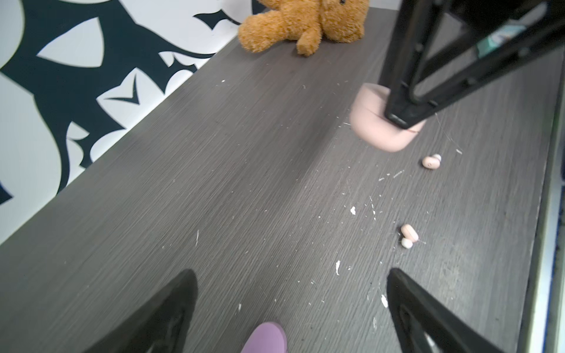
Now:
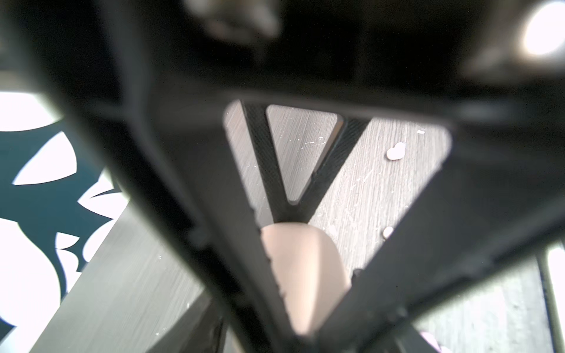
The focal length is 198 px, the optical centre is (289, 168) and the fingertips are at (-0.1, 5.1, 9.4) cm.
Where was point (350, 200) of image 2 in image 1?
[376, 190]
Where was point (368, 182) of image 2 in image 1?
[397, 180]
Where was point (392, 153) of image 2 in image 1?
[428, 161]
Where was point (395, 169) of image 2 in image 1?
[425, 177]
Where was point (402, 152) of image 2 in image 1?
[437, 163]
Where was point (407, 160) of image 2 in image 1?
[439, 172]
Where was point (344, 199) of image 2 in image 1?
[370, 187]
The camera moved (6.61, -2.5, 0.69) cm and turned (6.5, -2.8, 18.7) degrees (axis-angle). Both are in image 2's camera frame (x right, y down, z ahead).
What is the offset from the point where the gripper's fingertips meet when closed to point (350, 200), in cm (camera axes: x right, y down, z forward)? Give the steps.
Same point in image 1: (376, 190)
Lens distortion: small
With the camera's turn undone = (376, 190) rotated by (-6.5, 2.8, -18.7) degrees = (395, 182)
Disparity in x = 395 - 350 = 45 px
Pixels from centre = 395 - 289 = 106 px
Depth = (focal length · move right - pixels from centre · move ahead) / disparity = (198 · 6.61 - 106 · 0.69) / 45 = (1308.78 - 73.14) / 45 = 1235.64 / 45 = 27.5 cm
Right of the camera ≈ 8.6 cm
Down from the camera ≈ 4.1 cm
From the fingertips = (right, down, depth) - fingertips = (8.6, 4.1, 27.5) - (-0.1, 5.1, 9.4) = (8.7, -1.0, 18.1) cm
Is that point where the fingertips would close? no
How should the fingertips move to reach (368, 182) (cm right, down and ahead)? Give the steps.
Same point in image 1: (397, 180)
Lens distortion: small
With the camera's turn undone = (397, 180) rotated by (-6.5, 2.8, -18.7) degrees = (412, 165)
Disparity in x = 412 - 368 = 44 px
Pixels from centre = 412 - 289 = 123 px
Depth = (focal length · move right - pixels from centre · move ahead) / disparity = (198 · 6.61 - 123 · 0.69) / 44 = (1308.78 - 84.87) / 44 = 1223.91 / 44 = 27.8 cm
Right of the camera ≈ 11.1 cm
Down from the camera ≈ 1.8 cm
From the fingertips = (right, down, depth) - fingertips = (11.1, 1.8, 27.8) - (-0.1, 5.1, 9.4) = (11.2, -3.3, 18.4) cm
Is that point where the fingertips would close? no
